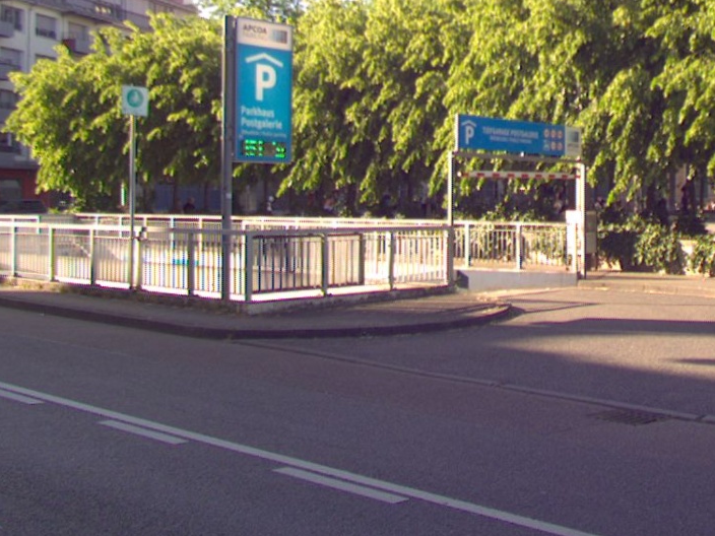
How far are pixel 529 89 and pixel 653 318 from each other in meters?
9.65

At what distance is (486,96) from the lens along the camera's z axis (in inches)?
899

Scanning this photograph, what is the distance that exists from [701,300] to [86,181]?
2581 cm

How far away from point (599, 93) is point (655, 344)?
9513mm

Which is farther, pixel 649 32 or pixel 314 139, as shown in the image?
pixel 314 139

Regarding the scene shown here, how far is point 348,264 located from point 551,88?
7.57 metres

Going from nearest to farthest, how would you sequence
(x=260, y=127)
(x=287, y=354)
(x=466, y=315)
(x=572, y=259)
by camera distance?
(x=287, y=354) → (x=466, y=315) → (x=260, y=127) → (x=572, y=259)

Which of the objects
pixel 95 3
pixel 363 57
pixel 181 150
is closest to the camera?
pixel 363 57

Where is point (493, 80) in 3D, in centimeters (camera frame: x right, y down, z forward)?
(304, -403, 2207)

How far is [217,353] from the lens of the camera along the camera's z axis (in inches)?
444

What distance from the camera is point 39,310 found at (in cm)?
1575

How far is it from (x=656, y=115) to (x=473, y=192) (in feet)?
26.9

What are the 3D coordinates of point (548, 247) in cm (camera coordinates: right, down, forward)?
(436, -45, 2262)

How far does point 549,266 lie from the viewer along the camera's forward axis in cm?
2313

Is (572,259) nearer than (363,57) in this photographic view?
Yes

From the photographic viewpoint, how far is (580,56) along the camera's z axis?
19171mm

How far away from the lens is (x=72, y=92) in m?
36.1

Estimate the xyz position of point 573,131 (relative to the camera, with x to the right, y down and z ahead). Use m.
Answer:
(4.06, -2.48, 18.56)

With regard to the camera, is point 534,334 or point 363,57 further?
point 363,57

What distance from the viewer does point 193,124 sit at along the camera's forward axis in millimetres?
33024

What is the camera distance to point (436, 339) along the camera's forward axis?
11951 millimetres

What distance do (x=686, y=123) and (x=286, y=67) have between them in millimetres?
7524

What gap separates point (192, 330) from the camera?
12890 millimetres
